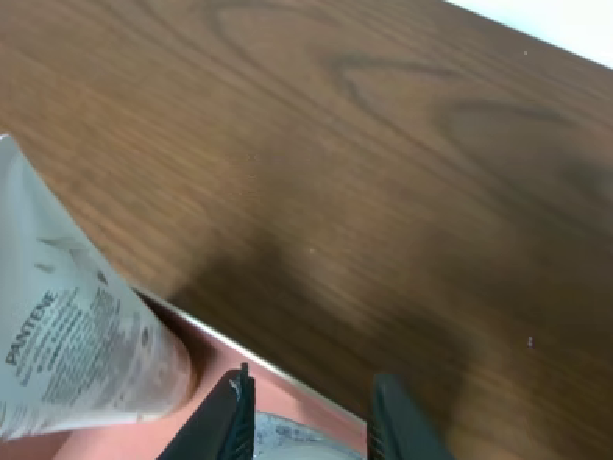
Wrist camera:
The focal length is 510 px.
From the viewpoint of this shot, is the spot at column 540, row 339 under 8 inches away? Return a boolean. false
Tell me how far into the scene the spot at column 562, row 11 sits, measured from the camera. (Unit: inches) 15
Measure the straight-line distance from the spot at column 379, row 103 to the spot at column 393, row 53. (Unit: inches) 2
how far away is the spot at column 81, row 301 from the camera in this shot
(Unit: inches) 6
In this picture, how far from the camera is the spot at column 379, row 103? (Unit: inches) 15
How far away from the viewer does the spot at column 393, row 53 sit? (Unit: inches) 15
